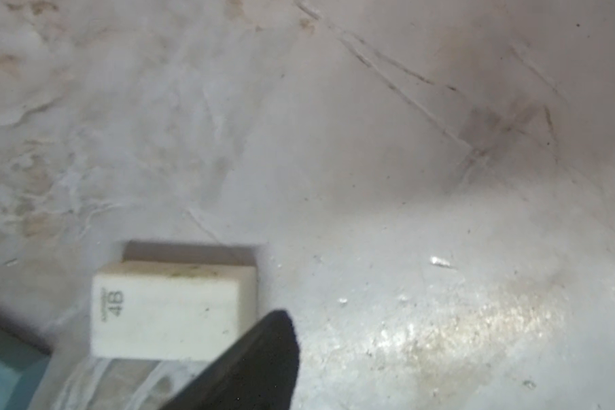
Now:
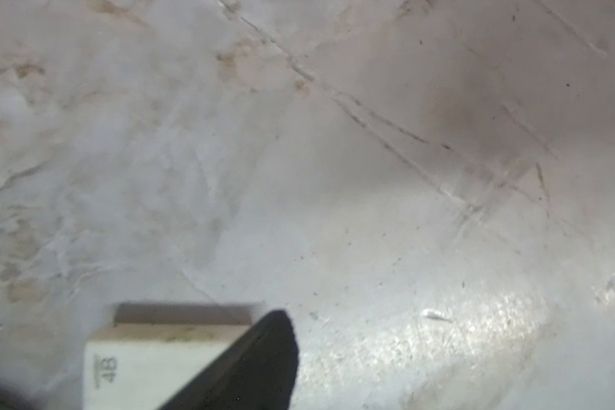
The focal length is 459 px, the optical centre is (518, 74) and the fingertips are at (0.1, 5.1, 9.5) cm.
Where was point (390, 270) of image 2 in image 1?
[394, 215]
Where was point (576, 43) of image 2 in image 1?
out of view
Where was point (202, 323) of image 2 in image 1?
[207, 263]
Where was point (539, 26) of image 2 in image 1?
out of view
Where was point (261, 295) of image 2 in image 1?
[266, 237]
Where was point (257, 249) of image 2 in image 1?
[262, 189]
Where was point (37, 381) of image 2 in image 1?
[49, 315]
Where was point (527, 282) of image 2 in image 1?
[535, 231]
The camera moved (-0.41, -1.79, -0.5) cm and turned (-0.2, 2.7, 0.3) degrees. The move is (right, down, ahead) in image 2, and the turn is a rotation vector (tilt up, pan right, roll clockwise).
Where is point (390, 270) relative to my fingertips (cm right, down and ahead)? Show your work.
Match in image 1: (394, 215)
Lens distortion: small
With the camera's turn undone = (394, 215) rotated by (0.2, -2.7, -0.3) degrees = (371, 216)
Disparity in y = 216 - 270 = -54 px
Pixels from centre = 216 - 74 = 142 px
Depth = (focal length * move down - pixels from centre * move ahead) / disparity = (459 * (-1.79) - 142 * (-0.5)) / (-54) = (-821.61 - (-71)) / (-54) = -750.61 / (-54) = 13.9 cm
Right of the camera: about -3.9 cm
Down from the camera: about 5.6 cm
From the fingertips = (right, down, depth) - fingertips = (-3.9, 5.6, 13.9) - (0.1, 5.1, 9.5) = (-4.0, 0.5, 4.4) cm
Between the fingers? no
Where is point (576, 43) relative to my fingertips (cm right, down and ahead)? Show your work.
Match in image 1: out of view, so can't triangulate
Depth: about 14.5 cm
Right of the camera = (x - centre x) * depth / focal length = (576 - 518) * 14.5 / 459 = 1.8 cm
Down from the camera = (y - centre y) * depth / focal length = (43 - 74) * 14.5 / 459 = -1.0 cm
From the fingertips = (right, down, depth) - fingertips = (1.8, -1.0, 14.5) - (0.1, 5.1, 9.5) = (1.7, -6.1, 5.0) cm
Between the fingers? no
